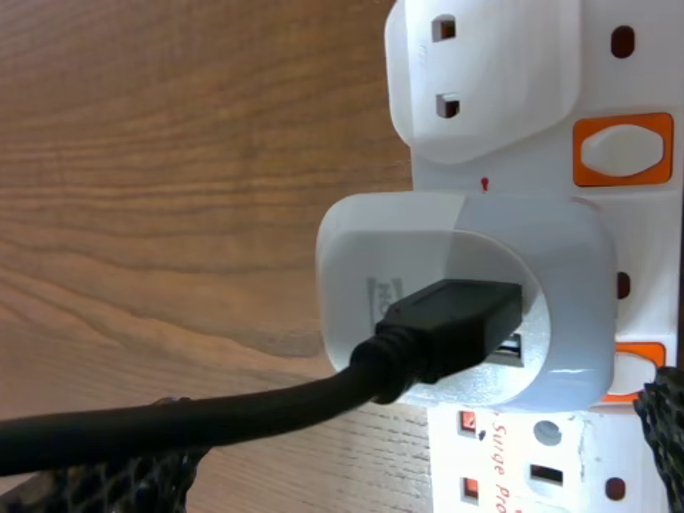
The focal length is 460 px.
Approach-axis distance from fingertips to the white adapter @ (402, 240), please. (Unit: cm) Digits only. 1.5
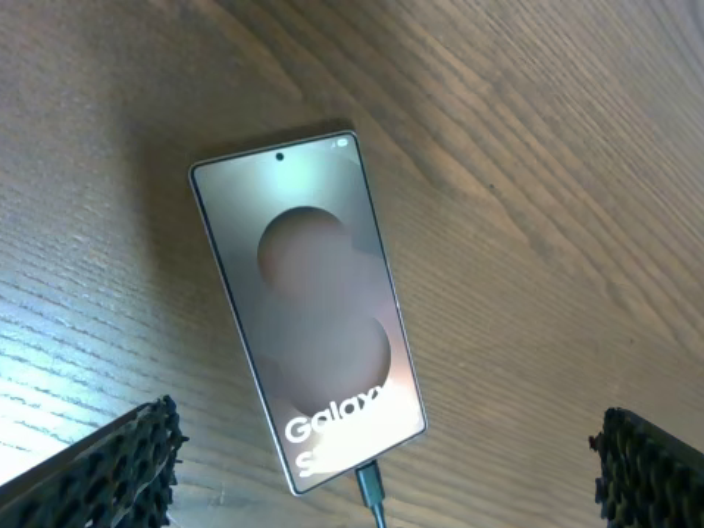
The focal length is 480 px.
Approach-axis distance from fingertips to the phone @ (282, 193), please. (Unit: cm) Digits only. 13.3
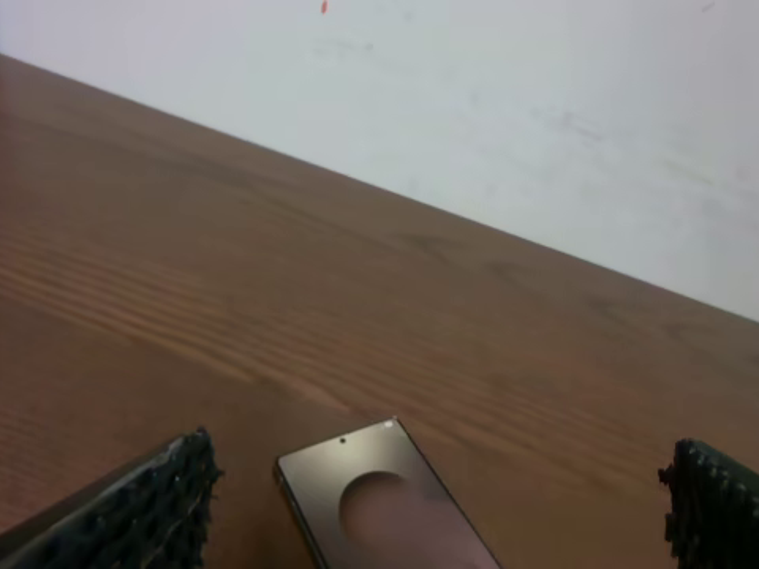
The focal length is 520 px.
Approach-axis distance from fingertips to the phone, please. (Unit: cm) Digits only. 10.5
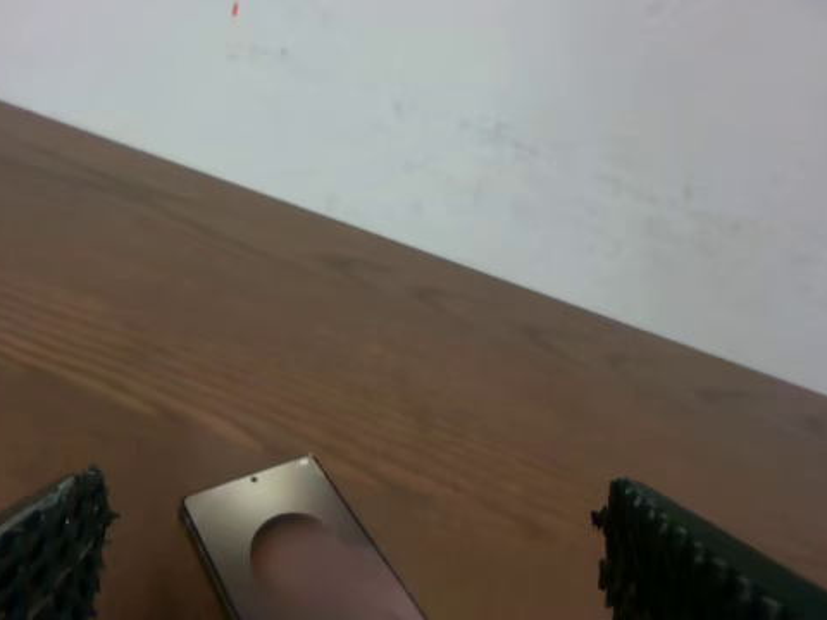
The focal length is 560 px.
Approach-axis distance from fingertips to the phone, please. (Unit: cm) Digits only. 10.5
